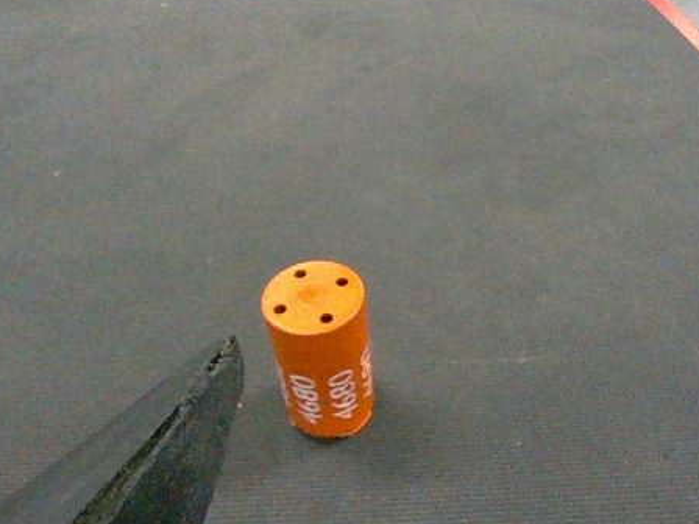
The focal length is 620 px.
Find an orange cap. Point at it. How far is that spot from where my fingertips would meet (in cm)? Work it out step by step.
Where the fingertips would meet: pixel (477, 354), depth ~ 10.1 cm
Orange cap: pixel (320, 350), depth ~ 26.4 cm
Ahead = object depth - fingertip depth = 26.4 - 10.1 = 16.3 cm
Right of the fingertips ~ -5.2 cm
Down from the fingertips ~ 3.5 cm
Straight-line distance = sqrt(ahead**2 + right**2 + down**2) = sqrt(16.3**2 + (-5.2)**2 + 3.5**2) = 17.5 cm
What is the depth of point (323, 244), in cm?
42.8
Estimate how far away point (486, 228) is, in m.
0.443
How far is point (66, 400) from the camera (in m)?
0.325
